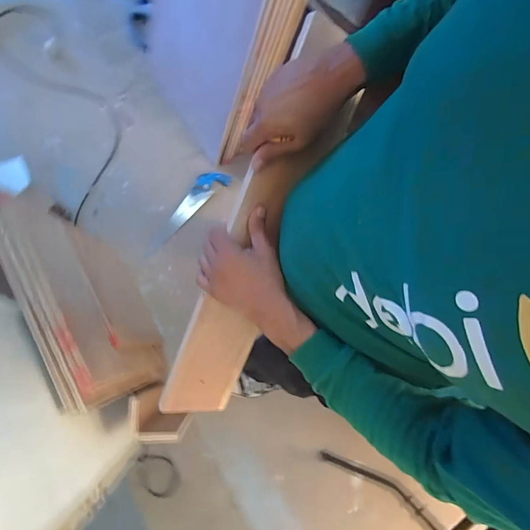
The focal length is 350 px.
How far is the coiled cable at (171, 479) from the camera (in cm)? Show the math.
Opposite edges: (158, 454), (158, 498)
True size ~ 15.7 cm
Apparent size = 498 - 454 = 44 px
Depth = focal length * true size / apparent size = 350 * 15.7 / 44 = 124.9 cm
